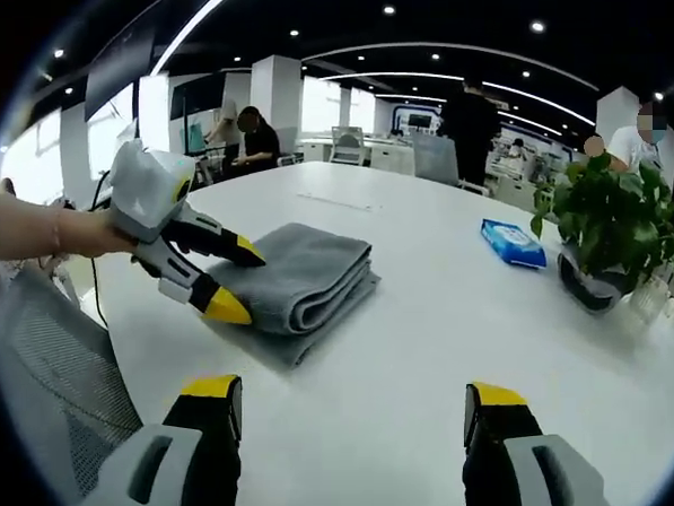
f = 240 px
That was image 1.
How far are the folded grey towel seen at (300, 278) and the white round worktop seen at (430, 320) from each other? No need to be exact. 15 cm.
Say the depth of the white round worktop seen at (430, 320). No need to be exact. 25 cm.
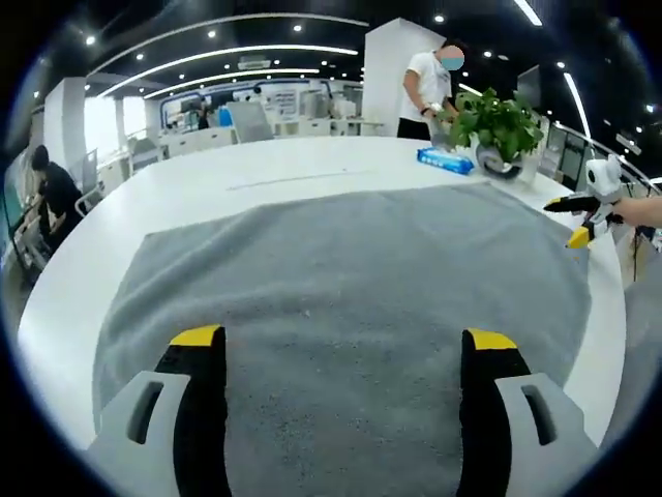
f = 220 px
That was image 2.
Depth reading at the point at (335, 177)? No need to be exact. 40 cm.
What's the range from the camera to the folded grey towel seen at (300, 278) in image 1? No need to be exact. 25 cm.
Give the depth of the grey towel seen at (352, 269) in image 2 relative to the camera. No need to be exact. 19 cm.
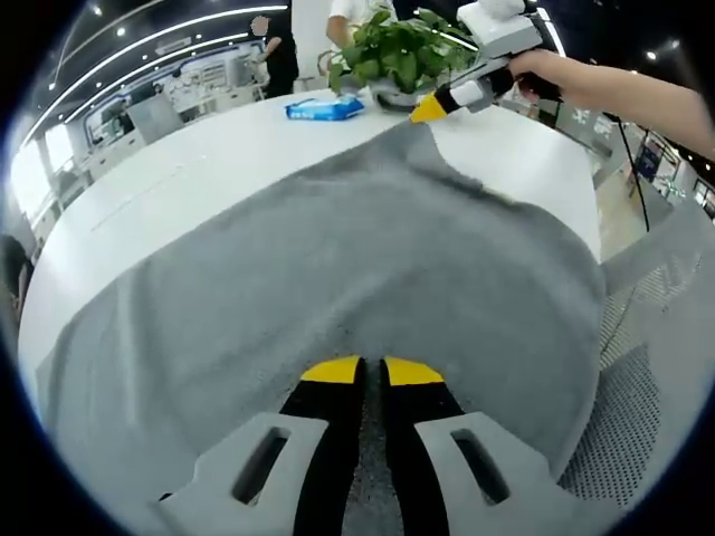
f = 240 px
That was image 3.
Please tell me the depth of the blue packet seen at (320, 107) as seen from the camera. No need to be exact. 43 cm.
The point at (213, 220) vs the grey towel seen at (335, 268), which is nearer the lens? The grey towel seen at (335, 268).
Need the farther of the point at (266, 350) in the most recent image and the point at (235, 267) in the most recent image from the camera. The point at (235, 267) in the most recent image.
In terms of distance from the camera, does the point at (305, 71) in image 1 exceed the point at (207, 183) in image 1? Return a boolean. True
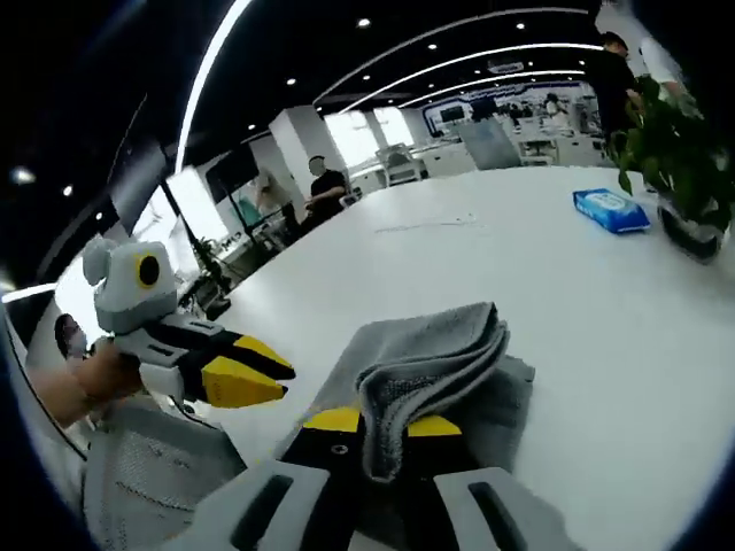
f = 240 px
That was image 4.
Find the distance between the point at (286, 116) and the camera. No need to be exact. 276 cm.
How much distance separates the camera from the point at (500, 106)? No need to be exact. 318 cm.
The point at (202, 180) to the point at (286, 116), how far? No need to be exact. 165 cm.
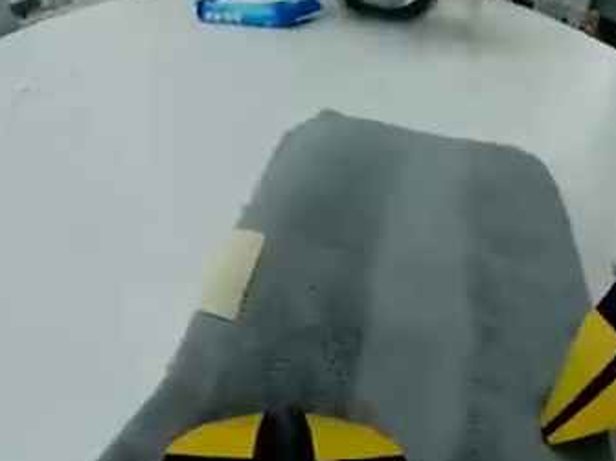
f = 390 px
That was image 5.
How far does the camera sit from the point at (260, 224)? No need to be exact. 18 cm.
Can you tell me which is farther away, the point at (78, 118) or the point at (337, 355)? The point at (78, 118).
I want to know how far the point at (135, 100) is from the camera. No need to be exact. 30 cm.
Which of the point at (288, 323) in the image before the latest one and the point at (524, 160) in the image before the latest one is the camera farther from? The point at (524, 160) in the image before the latest one.
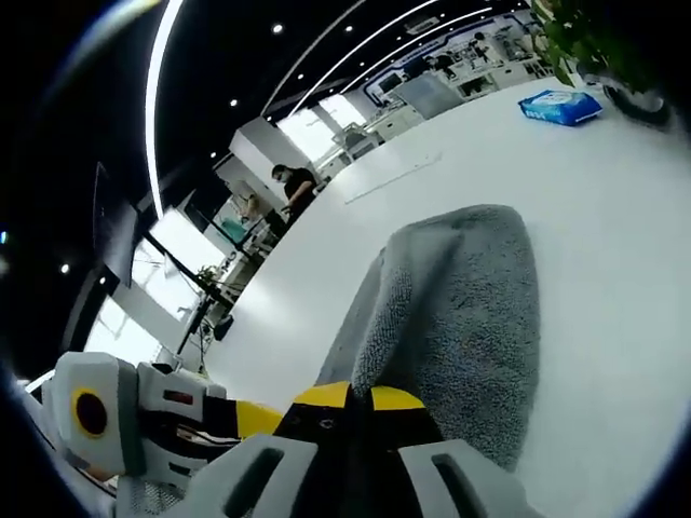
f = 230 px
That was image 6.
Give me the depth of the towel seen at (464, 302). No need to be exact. 14 cm.
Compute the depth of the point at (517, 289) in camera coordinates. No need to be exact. 12 cm.
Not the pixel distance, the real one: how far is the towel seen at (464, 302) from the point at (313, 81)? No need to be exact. 558 cm.
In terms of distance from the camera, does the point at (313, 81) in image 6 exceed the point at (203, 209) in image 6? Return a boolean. True
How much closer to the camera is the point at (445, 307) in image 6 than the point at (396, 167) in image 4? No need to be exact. 236 cm.
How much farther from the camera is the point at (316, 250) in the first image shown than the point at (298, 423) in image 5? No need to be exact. 19 cm.
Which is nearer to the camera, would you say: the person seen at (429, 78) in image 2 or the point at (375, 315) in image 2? The point at (375, 315) in image 2.
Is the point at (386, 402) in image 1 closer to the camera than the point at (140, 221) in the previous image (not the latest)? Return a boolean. True
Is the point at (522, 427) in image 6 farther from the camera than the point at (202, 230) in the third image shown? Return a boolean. False
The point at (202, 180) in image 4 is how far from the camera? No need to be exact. 280 cm.
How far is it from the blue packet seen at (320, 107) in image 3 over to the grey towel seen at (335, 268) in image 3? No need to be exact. 44 cm.
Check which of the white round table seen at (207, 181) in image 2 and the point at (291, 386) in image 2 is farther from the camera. The white round table seen at (207, 181) in image 2.
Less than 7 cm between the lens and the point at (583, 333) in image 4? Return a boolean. False
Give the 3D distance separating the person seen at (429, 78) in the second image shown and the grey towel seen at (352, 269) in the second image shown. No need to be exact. 171 cm.
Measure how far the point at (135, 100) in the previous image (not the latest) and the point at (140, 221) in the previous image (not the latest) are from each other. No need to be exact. 17 cm.
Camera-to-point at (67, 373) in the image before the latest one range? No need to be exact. 13 cm.
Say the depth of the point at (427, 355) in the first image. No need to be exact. 21 cm.
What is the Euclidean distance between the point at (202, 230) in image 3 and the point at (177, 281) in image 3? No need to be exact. 6 cm.
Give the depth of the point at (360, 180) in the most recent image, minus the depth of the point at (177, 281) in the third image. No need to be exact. 56 cm.
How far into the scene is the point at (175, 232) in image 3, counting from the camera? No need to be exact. 19 cm.
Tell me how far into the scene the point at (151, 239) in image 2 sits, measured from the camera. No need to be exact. 21 cm.
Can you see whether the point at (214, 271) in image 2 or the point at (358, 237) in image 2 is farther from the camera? The point at (358, 237) in image 2.
